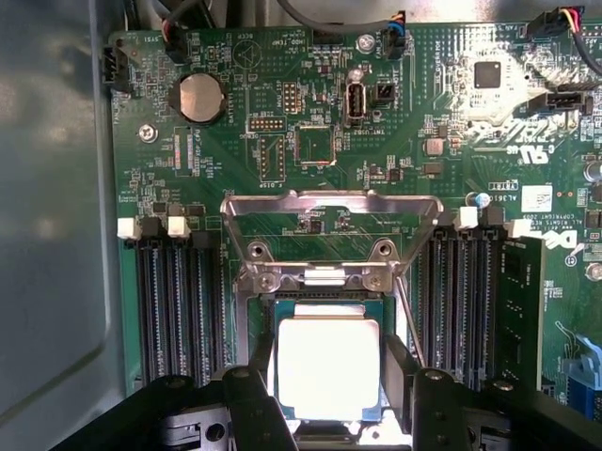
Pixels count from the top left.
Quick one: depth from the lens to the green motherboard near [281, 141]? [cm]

It's roughly 16.2 cm from the lens.

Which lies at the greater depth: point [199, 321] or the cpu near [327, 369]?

Point [199, 321] is further away.

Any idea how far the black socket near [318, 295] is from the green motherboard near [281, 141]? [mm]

Just about 69 mm.

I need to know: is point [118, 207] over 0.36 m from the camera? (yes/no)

no

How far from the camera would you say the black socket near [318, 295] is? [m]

The depth is 0.160 m.

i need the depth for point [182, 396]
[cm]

That's 9.6 cm.

